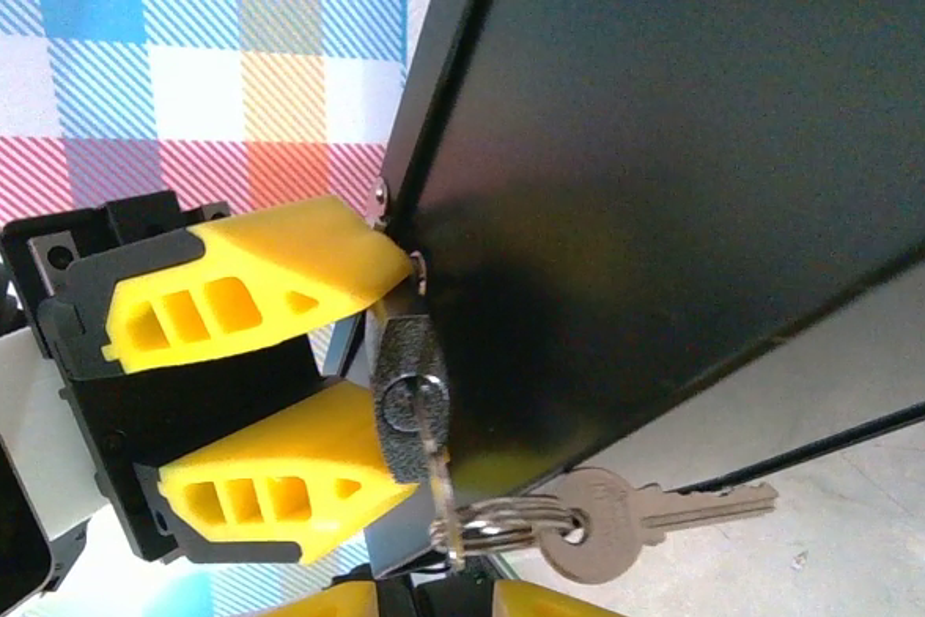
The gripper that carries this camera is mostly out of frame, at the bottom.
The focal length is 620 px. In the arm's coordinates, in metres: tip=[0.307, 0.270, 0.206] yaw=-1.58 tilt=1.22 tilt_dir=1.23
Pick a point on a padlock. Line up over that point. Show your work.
Padlock: pixel (403, 395)
Going straight down, the gripper lands: right of the image
Offset right in the image: about -0.018 m
Offset up in the image: about 0.031 m
Image right, in the arm's axes = (cos(yaw), sin(yaw)) = (cos(-1.58), sin(-1.58)) = (-0.009, -1.000)
Image up, in the arm's axes = (-sin(yaw), cos(yaw)) = (1.000, -0.009)
Move = offset right * image right + offset up * image up = -0.018 * (-0.009, -1.000) + 0.031 * (1.000, -0.009) = (0.031, 0.018) m
Goal = tip + move = (0.307, 0.270) + (0.031, 0.018) = (0.338, 0.288) m
Distance to move = sqrt(0.031^2 + 0.018^2) = 0.036 m
Lined up already (within 0.02 m)? 0.036 >= 0.02, so no
